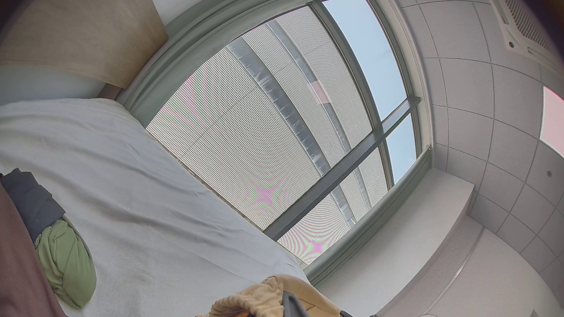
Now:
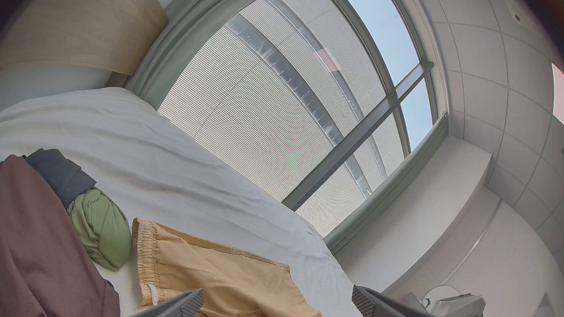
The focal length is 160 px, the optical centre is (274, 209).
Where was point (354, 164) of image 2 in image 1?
[339, 193]
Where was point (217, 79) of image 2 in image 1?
[209, 102]
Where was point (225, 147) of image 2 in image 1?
[211, 171]
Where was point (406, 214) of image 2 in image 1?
[389, 245]
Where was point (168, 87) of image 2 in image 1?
[160, 105]
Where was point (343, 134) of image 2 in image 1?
[330, 164]
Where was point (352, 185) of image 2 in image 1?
[336, 214]
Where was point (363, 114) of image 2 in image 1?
[351, 146]
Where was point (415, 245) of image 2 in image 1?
[397, 275]
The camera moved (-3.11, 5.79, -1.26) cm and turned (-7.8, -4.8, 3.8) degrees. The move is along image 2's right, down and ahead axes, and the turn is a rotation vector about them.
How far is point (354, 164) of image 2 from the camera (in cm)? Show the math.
Match in image 1: (339, 193)
Lens distortion: too large to triangulate
Estimated depth ≈ 152.6 cm
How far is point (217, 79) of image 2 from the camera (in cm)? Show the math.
Match in image 1: (209, 102)
Lens distortion: too large to triangulate
Estimated depth ≈ 84.5 cm
